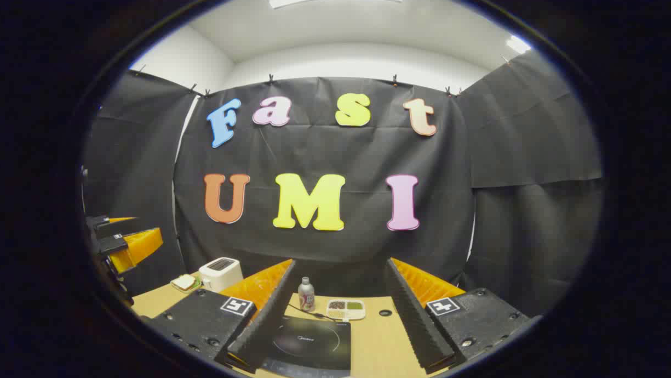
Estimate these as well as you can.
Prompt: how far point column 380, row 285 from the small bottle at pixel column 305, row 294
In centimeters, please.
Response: about 41.8 centimeters

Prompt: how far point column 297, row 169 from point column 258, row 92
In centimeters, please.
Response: about 75.2 centimeters

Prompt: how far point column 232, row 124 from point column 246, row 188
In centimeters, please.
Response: about 52.3 centimeters

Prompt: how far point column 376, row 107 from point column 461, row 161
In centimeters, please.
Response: about 60.6 centimeters

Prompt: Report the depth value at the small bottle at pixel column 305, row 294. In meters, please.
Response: about 0.538 meters

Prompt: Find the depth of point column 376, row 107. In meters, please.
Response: about 0.918 meters

